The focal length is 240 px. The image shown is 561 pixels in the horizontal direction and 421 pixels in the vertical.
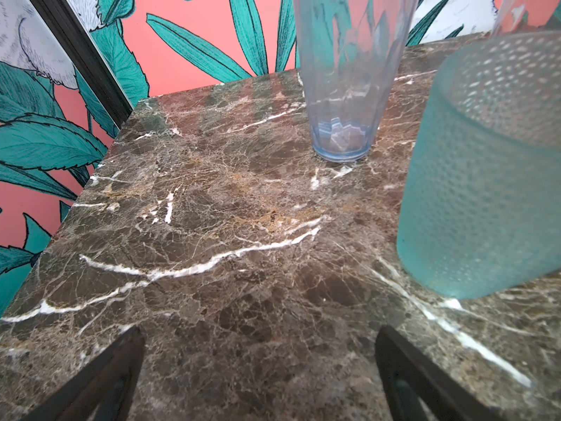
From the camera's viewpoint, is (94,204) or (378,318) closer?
(378,318)

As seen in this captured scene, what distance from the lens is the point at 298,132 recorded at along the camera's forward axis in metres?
0.279

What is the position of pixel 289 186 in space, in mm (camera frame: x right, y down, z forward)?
(7, -22, 232)

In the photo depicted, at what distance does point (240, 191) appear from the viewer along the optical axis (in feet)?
0.774

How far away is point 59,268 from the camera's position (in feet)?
0.674

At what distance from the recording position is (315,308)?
16.4cm

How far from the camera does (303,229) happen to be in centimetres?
20.1

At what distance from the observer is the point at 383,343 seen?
3.80 inches

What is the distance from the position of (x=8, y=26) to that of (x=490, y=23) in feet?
2.101

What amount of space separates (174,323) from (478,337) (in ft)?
0.622

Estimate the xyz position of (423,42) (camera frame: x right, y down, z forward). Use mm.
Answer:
(214, -238, 374)

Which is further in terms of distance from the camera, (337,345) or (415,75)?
(415,75)

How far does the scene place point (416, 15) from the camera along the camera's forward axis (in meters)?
0.350

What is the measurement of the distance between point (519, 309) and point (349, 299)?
0.305 ft

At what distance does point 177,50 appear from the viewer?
1.161ft

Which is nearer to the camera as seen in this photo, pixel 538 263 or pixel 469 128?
pixel 469 128

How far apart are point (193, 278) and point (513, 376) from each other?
0.198m

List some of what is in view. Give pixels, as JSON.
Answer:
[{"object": "frosted glass", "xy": [496, 182]}]
